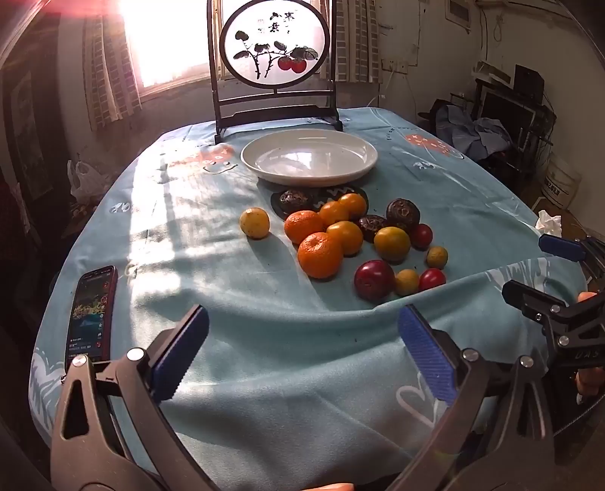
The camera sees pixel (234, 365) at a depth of 17.0cm.
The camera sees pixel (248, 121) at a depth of 60.4cm.
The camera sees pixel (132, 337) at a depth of 18.0cm.
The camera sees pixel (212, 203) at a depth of 34.4cm.
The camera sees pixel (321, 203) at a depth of 34.3cm.
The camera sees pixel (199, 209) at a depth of 33.3cm.
